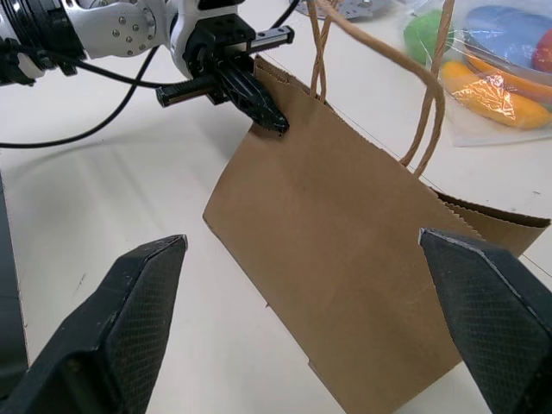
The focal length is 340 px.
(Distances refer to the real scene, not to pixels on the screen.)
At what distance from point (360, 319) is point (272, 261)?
0.079m

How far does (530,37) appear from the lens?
17.54 inches

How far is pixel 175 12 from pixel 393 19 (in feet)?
1.641

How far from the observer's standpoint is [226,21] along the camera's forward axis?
25.1 cm

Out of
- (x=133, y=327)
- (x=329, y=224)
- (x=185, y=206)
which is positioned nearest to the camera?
(x=133, y=327)

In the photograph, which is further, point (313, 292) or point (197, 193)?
point (197, 193)

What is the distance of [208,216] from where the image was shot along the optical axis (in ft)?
1.003

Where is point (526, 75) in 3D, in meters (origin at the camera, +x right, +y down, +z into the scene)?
(0.327, -0.169, 0.430)

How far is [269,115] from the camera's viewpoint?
0.230 meters

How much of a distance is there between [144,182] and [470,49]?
444 millimetres

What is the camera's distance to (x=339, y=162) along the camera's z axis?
0.671ft

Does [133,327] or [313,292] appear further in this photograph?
[313,292]

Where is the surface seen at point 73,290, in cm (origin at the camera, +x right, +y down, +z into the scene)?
(-16.0, 6.7, 27.2)

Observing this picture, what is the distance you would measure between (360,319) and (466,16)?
47.5 centimetres

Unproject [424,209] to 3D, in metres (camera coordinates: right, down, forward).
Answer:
(0.075, 0.001, 0.165)

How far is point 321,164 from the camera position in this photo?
0.215 m

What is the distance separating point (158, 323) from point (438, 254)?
75 mm

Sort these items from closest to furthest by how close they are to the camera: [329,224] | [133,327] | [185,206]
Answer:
[133,327] → [329,224] → [185,206]

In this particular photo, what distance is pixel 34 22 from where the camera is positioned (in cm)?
24.5

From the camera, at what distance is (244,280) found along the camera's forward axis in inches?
11.08

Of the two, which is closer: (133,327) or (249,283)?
(133,327)

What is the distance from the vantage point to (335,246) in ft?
0.699

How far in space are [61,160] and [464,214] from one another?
36.9 centimetres
